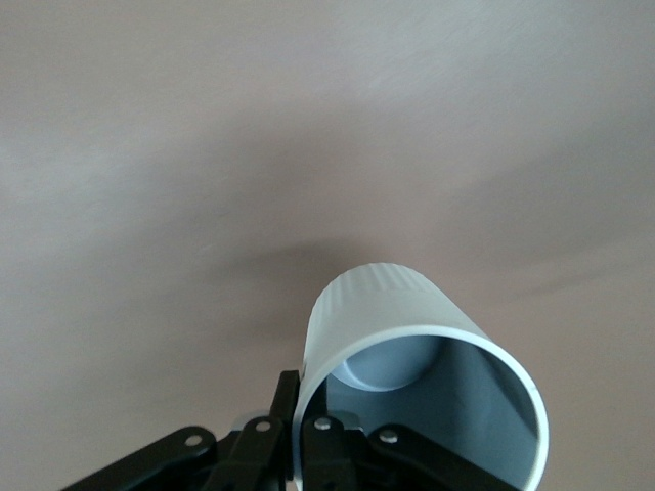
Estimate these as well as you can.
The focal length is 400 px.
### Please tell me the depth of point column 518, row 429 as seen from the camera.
14.3 centimeters

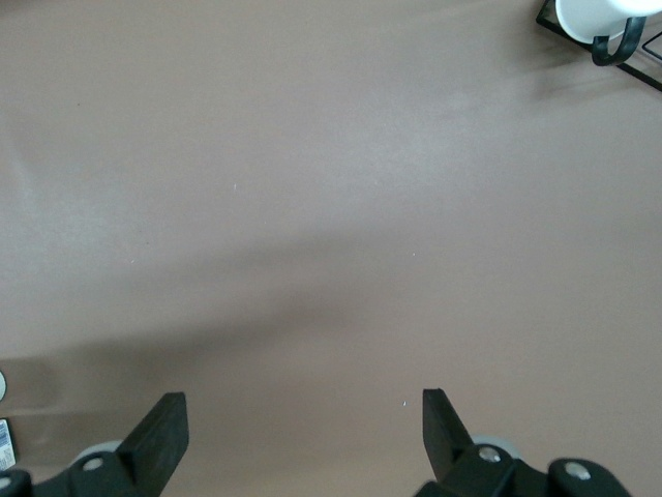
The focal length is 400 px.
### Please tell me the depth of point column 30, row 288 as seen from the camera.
58.0 centimeters

